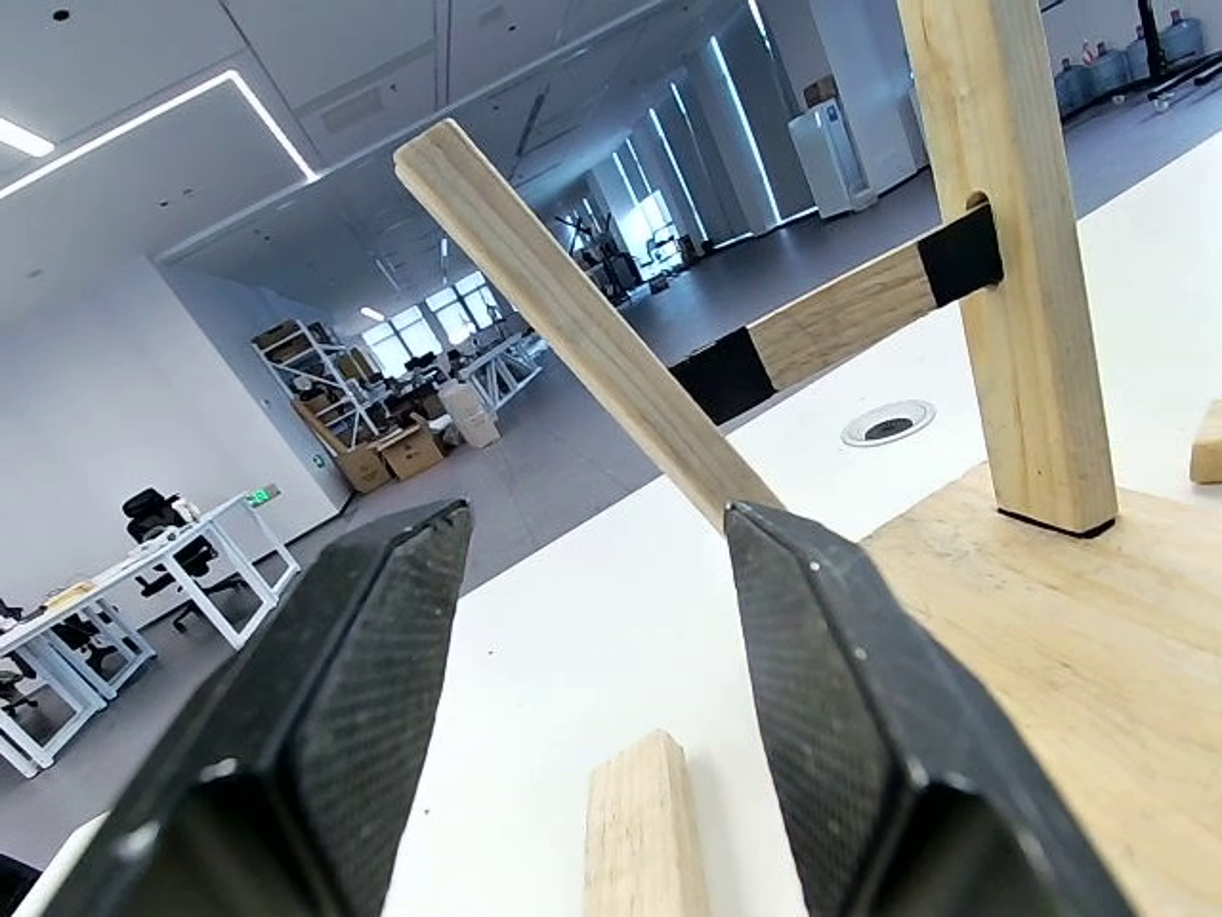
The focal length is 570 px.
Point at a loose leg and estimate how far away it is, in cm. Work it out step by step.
Pixel: (644, 841)
Opposite edges: (587, 823), (695, 823)
Size in the image = 695 − 587 = 108 px
True size ≈ 3.7 cm
Depth = focal length × true size ÷ size in the image = 570 × 3.7 ÷ 108 = 19.5 cm
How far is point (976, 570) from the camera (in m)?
0.213
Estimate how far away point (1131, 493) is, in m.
0.208
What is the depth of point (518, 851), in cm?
23.6
